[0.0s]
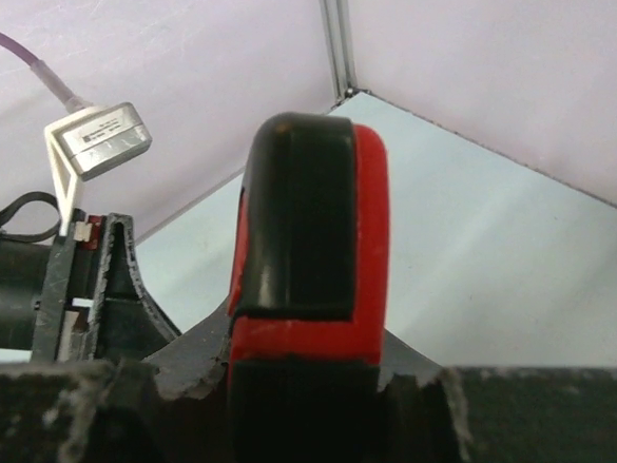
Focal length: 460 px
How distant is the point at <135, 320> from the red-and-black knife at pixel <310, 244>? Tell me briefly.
Roughly 16.7cm in a straight line.
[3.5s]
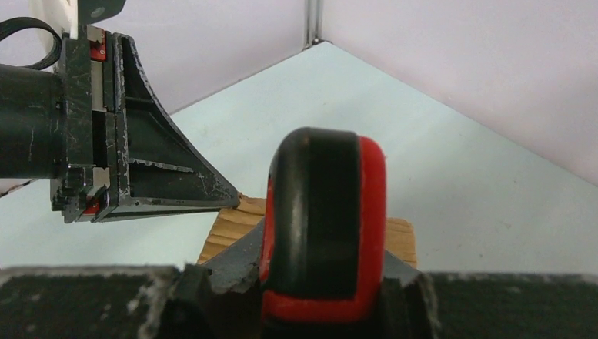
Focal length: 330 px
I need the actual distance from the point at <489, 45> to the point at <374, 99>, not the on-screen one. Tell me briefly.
roughly 21.0cm
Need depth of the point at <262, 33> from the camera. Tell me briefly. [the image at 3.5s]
Somewhere near 72.5cm.
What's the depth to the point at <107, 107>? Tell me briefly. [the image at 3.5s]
It's roughly 17.6cm from the lens.
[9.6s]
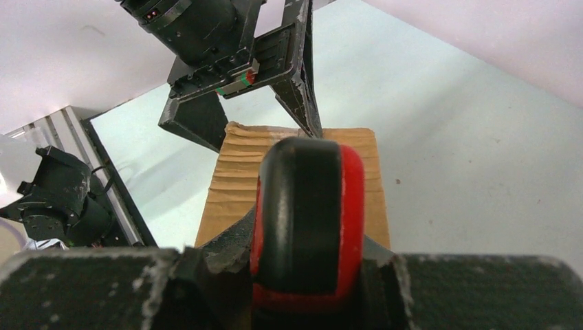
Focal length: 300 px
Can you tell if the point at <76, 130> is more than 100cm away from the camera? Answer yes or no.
no
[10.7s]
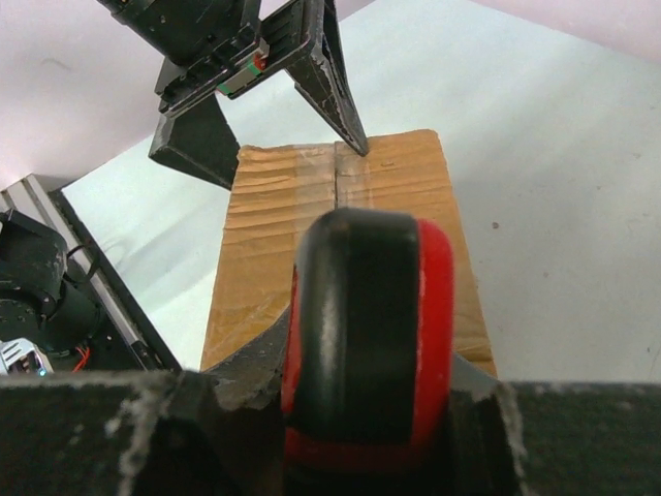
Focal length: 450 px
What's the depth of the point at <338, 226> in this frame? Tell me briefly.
I'd estimate 6.9cm.
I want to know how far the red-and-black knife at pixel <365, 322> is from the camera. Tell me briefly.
Around 6.5cm.
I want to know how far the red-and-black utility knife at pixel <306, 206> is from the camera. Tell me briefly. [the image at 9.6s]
Estimated at 6.5cm.
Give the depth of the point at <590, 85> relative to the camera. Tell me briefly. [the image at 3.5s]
About 46.3cm from the camera.
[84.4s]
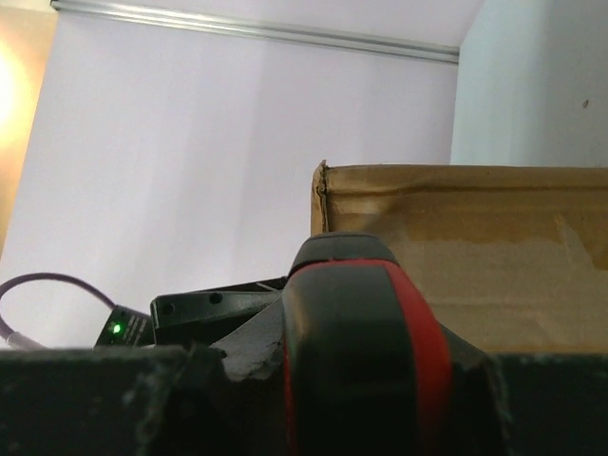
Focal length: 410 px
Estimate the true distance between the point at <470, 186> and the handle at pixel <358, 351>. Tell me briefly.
17.2cm or so.
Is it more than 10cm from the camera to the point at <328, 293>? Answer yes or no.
no
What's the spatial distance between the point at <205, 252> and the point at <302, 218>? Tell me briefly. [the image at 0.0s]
roughly 57.6cm
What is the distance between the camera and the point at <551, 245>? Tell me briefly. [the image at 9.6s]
Roughly 39.2cm from the viewpoint.
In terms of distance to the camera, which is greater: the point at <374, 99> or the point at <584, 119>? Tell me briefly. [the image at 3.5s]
That's the point at <374, 99>.
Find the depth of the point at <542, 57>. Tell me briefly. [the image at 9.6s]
Depth: 54.2cm.
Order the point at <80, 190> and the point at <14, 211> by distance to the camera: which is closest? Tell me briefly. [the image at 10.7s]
The point at <14, 211> sits closer.
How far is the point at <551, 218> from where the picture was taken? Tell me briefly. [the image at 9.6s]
It's about 41.3cm away.
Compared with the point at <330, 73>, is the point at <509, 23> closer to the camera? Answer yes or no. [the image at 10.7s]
no
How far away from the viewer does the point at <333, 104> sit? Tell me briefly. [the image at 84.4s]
The point at <333, 104> sits about 94.0cm away.
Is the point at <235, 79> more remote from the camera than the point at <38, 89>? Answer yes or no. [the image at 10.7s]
no
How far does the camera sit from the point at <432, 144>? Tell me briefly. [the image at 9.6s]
I'd say 49.9cm.
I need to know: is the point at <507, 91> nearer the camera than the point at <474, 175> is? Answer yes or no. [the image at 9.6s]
no
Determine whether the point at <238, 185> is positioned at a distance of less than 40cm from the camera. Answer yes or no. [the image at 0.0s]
no
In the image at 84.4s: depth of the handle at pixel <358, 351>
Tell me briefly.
It's about 6.0cm away.
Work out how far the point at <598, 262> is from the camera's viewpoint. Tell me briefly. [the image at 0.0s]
The depth is 51.0cm.
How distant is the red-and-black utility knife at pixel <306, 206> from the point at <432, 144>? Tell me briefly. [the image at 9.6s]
49.5cm
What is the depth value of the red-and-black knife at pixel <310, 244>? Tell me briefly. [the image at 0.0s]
It's 6.2cm away.
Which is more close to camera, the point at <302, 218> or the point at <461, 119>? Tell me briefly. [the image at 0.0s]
The point at <302, 218> is closest.
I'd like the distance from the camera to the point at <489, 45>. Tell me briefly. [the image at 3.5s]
The camera is 53.6cm from the point at <489, 45>.
